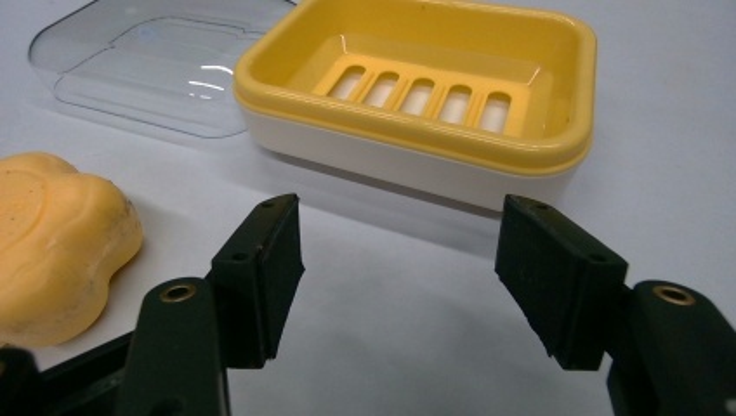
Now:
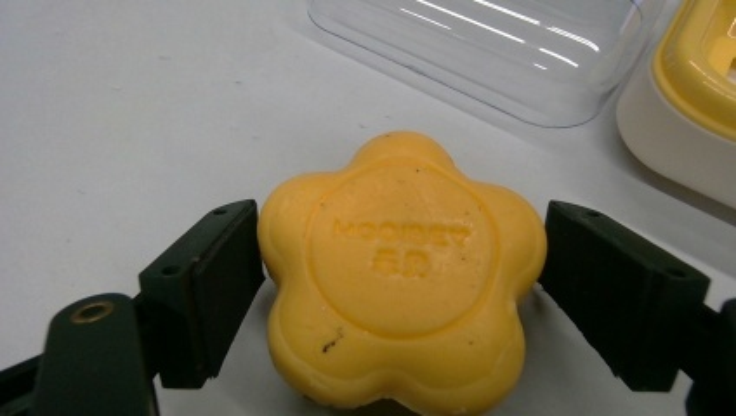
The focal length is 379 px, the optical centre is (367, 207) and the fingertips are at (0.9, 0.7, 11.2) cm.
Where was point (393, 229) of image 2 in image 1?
out of view
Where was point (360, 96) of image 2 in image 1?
[78, 144]
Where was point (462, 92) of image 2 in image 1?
[160, 126]
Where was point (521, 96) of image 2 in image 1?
[204, 120]
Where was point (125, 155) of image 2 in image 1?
out of view
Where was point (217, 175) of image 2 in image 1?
out of view
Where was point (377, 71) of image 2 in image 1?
[98, 124]
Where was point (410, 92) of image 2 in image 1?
[120, 134]
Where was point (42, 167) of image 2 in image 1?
out of view
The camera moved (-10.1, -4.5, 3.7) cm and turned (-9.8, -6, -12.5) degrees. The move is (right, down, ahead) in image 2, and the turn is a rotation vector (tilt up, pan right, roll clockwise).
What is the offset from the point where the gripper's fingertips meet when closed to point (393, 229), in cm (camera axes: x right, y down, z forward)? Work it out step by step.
In image 1: out of view, so can't triangulate
Estimated depth ≈ 7.5 cm
Right of the camera = (x − centre x) × depth ÷ focal length = (393 − 367) × 7.5 ÷ 379 = 0.5 cm
Down from the camera = (y − centre y) × depth ÷ focal length = (229 − 207) × 7.5 ÷ 379 = 0.4 cm
Offset = (right, down, depth) − fingertips = (0.5, 0.4, 7.5) − (0.9, 0.7, 11.2) = (-0.4, -0.3, -3.7) cm
Is that point where the fingertips would close? maybe
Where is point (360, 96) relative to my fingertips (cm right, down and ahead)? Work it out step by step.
In image 1: (78, 144)
Lens distortion: small
Corrected for the turn = (78, 144) rotated by (9.8, 6, 12.5) degrees = (149, 25)
Parallax in x = 149 − 360 = -211 px
Pixels from centre = 149 − 367 = -218 px
Depth = (focal length × move right − pixels from centre × move ahead) ÷ parallax = (379 × (-10.1) − (-218) × 3.7) ÷ (-211) = (-3827.9 − (-806.6)) ÷ (-211) = -3021.3 ÷ (-211) = 14.3 cm
Right of the camera = (x − centre x) × depth ÷ focal length = (360 − 367) × 14.3 ÷ 379 = -0.3 cm
Down from the camera = (y − centre y) × depth ÷ focal length = (96 − 207) × 14.3 ÷ 379 = -4.2 cm
Offset = (right, down, depth) − fingertips = (-0.3, -4.2, 14.3) − (0.9, 0.7, 11.2) = (-1.2, -4.9, 3.1) cm
Is that point where the fingertips would close? no
